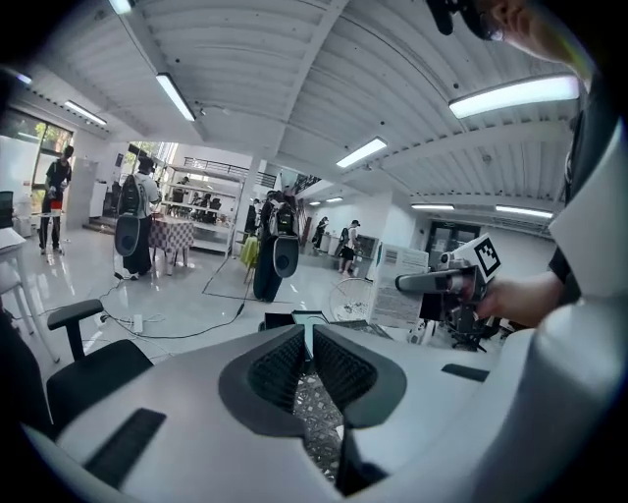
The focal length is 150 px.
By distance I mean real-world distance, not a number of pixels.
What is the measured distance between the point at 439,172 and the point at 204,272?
4.738m

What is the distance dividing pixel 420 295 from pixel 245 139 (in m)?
4.170

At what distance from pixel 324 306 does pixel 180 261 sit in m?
2.649

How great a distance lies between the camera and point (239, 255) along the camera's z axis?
3.481 metres

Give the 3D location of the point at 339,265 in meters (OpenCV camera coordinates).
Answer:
(0.909, 0.466, 4.721)

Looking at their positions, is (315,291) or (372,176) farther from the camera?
(372,176)

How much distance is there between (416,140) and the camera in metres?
1.715

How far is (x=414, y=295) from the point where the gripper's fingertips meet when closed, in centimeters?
18.2

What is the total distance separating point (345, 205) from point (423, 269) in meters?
5.542

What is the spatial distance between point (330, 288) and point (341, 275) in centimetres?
123.8

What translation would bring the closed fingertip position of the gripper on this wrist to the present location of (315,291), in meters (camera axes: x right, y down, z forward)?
(0.076, 0.685, 2.569)

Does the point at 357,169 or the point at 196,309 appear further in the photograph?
the point at 357,169

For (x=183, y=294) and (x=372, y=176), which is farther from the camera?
(x=372, y=176)

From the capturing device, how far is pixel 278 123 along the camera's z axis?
1.965m

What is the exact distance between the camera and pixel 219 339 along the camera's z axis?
41.70 inches

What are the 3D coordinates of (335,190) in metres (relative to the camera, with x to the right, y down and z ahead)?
(0.827, -2.096, 4.813)

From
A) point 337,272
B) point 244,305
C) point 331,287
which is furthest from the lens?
point 337,272

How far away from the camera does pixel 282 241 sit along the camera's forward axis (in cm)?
152.9

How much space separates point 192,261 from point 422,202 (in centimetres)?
580.3

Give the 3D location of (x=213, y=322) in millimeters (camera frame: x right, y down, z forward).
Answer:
(-955, 701, 1219)

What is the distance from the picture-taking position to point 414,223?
429.5cm

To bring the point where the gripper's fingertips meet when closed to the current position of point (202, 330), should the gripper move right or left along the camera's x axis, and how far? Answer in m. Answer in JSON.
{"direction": "left", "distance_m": 0.988}

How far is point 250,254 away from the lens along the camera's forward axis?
2.048m

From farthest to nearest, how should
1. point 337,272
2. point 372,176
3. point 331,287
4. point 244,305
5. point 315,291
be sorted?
point 337,272 → point 372,176 → point 331,287 → point 315,291 → point 244,305

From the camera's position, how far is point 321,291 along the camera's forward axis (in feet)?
8.993

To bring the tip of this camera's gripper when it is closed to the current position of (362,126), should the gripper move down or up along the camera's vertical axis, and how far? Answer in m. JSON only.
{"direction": "up", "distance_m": 2.030}

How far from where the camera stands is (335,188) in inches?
184.90
